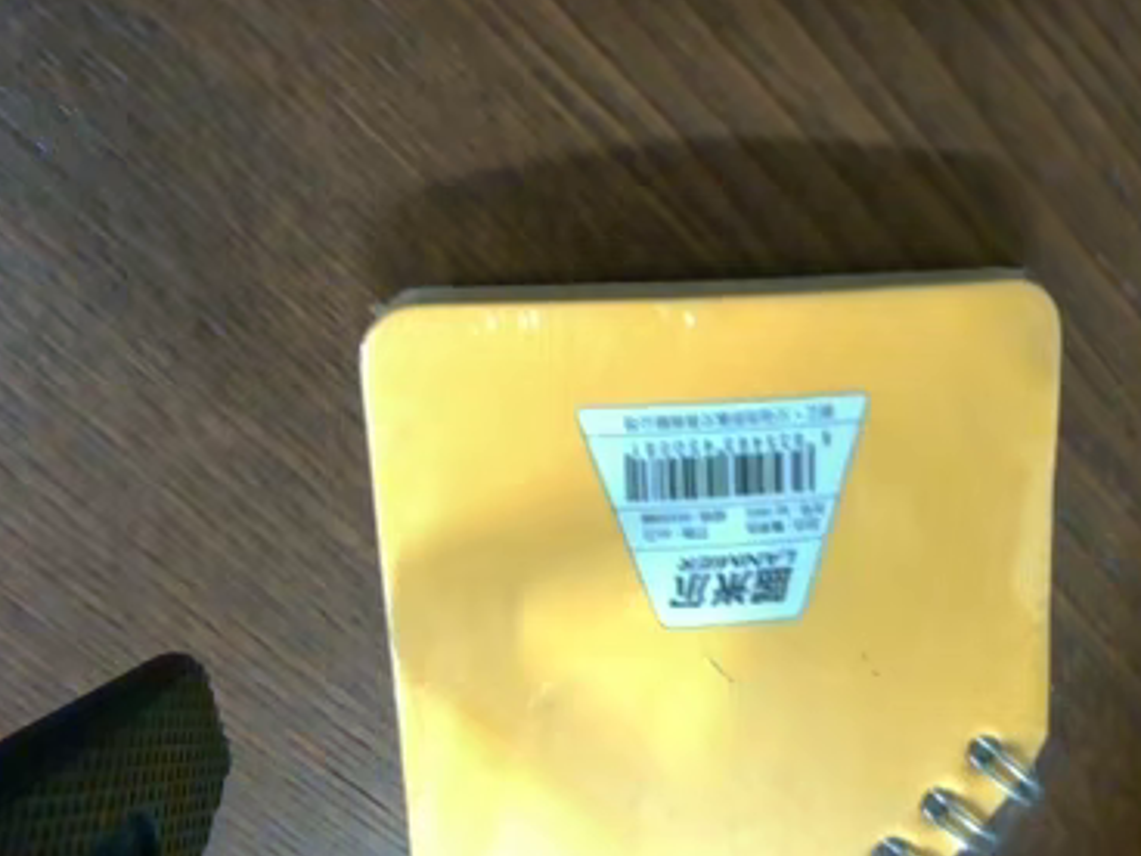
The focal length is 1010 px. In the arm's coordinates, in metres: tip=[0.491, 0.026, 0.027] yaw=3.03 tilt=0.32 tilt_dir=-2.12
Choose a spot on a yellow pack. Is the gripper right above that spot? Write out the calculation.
Yellow pack: at (711, 482)
Where the gripper would land: (688, 606)
Error right in the image ≈ 0.002 m
Error up in the image ≈ 0.015 m
Image right, in the arm's axes = (cos(yaw), sin(yaw)) = (cos(3.03), sin(3.03)) = (-0.994, 0.111)
Image up, in the arm's axes = (-sin(yaw), cos(yaw)) = (-0.111, -0.994)
Move = error right × image right + error up × image up = 0.002 × (-0.994, 0.111) + 0.015 × (-0.111, -0.994) = (-0.004, -0.015) m
New position = tip + move = (0.491, 0.026) + (-0.004, -0.015) = (0.487, 0.011) m
Distance to move = √((-0.004)² + (-0.015)²) = 0.016 m
Lined up (within 0.02 m)? 0.016 < 0.02, so yes
